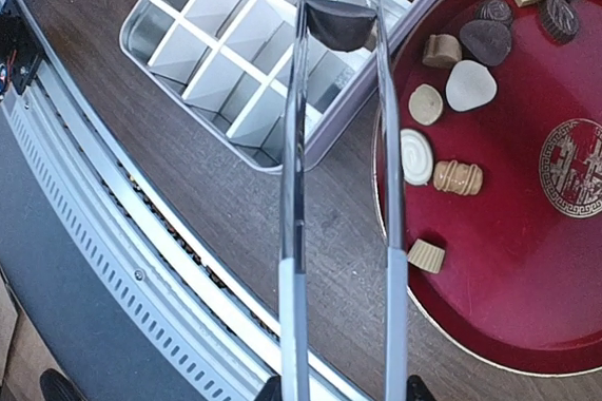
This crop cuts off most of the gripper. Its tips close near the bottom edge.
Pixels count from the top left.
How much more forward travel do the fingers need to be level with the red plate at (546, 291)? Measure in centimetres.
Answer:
11.9 cm
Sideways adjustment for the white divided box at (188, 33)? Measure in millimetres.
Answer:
113 mm left
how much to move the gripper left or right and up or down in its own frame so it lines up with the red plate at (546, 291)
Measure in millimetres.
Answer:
150 mm right; 66 mm down
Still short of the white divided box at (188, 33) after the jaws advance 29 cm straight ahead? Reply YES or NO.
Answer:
NO
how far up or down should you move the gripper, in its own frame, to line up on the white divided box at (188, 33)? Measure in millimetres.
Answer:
108 mm up
